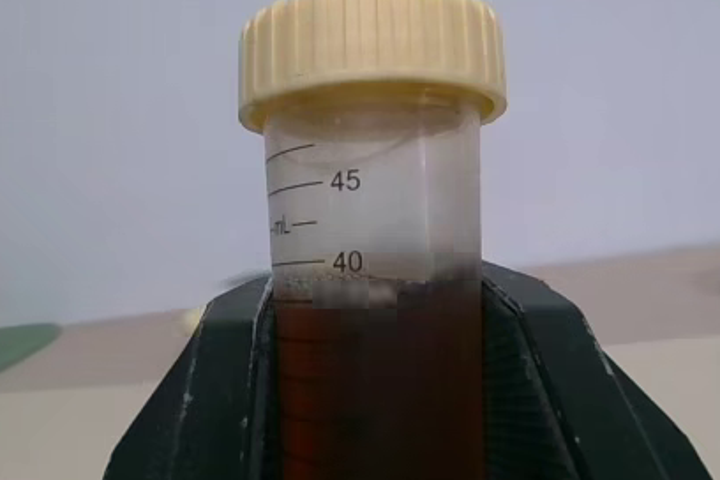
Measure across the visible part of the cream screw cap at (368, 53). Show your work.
Actual span ~ 3.1 cm
Endpoints: (241, 59), (502, 47)
Apparent span = sqrt((502 - 241)**2 + (59 - 47)**2) = 261 px
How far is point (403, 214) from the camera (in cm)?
7.8
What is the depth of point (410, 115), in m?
0.078
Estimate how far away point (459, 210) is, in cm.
8.1
